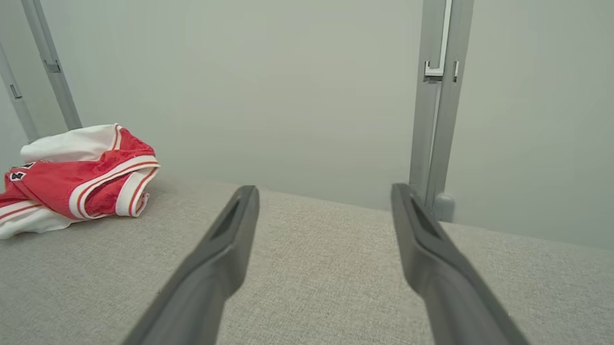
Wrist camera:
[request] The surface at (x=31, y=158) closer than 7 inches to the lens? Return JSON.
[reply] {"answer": false}
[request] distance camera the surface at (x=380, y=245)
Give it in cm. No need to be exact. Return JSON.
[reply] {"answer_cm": 33}
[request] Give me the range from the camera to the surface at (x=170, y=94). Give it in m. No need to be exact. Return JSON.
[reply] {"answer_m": 0.74}
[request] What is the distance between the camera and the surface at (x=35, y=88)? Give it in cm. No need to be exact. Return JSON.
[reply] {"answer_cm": 79}
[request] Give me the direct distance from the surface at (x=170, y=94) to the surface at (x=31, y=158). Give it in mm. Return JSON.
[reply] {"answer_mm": 379}
